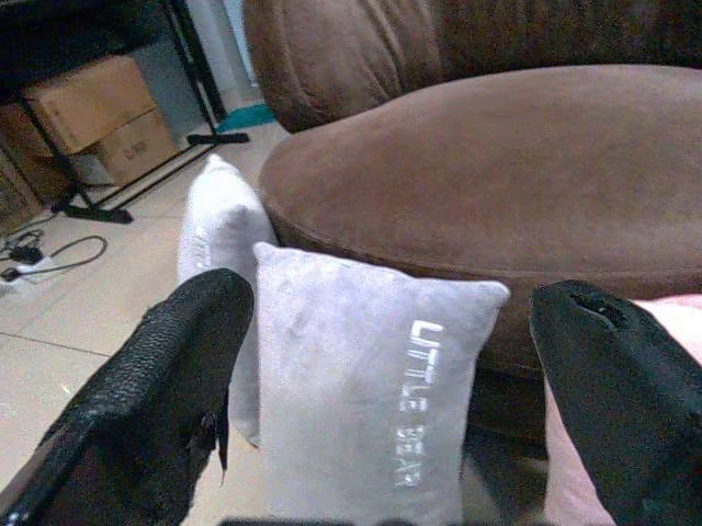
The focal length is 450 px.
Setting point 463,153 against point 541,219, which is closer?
point 541,219

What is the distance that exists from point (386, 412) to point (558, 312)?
1.082ft

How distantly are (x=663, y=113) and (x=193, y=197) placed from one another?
22.92 inches

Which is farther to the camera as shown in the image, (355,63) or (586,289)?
(355,63)

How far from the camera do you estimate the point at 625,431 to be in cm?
7.1

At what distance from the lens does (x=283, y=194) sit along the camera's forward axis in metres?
0.594

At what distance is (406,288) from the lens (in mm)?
401

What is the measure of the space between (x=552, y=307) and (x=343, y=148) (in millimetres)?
524

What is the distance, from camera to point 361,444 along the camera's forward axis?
1.339ft

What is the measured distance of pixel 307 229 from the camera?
0.545 meters

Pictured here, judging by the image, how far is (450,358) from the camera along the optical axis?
0.384m

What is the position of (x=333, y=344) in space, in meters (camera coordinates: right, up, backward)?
(-0.019, -0.075, -0.412)

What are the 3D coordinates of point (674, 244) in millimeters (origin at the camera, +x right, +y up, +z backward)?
(264, 15, -371)

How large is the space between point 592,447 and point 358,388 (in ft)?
1.079

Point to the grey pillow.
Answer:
[373, 382]

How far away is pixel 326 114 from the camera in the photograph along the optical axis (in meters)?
0.744

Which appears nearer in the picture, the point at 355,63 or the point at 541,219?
the point at 541,219

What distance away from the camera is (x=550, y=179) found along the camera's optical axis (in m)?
0.430
